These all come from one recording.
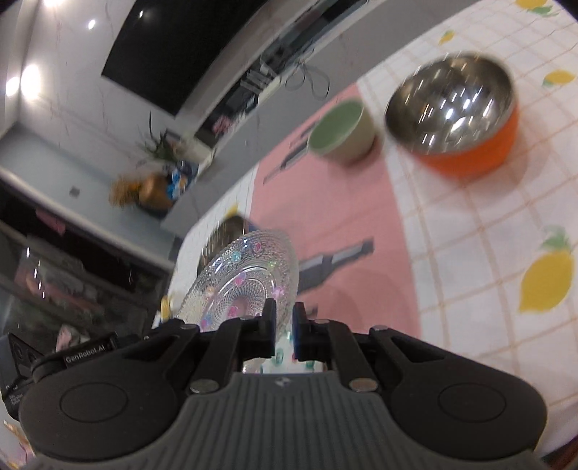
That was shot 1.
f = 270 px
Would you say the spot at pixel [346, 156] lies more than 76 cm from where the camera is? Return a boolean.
False
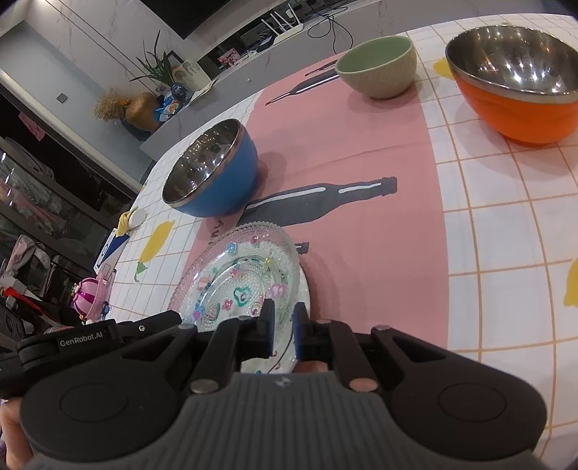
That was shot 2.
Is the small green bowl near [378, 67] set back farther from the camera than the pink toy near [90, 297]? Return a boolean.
False
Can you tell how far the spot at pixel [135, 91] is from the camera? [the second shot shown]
177.8 cm
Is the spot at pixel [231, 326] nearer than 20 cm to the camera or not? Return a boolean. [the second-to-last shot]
True
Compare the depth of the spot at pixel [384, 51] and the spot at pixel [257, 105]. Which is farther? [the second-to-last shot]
The spot at pixel [257, 105]
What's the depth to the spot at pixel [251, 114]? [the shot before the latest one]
145.1 cm
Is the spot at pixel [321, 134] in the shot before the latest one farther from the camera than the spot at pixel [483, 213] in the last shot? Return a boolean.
True
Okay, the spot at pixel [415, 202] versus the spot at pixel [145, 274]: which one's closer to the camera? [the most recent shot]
The spot at pixel [415, 202]
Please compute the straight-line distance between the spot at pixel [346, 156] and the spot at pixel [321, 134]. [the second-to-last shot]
6.7 cm
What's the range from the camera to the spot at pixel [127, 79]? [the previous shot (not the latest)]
133.0 cm
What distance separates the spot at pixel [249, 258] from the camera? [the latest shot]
20.6 cm
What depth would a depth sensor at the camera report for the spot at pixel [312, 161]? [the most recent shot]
27.7 cm
